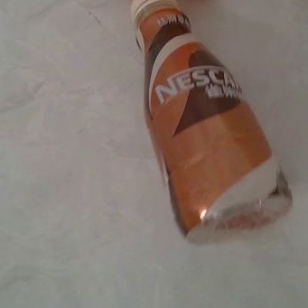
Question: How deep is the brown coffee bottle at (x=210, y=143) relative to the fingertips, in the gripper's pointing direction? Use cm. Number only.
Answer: 7.5

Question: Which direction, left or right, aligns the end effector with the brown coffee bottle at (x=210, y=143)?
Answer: right

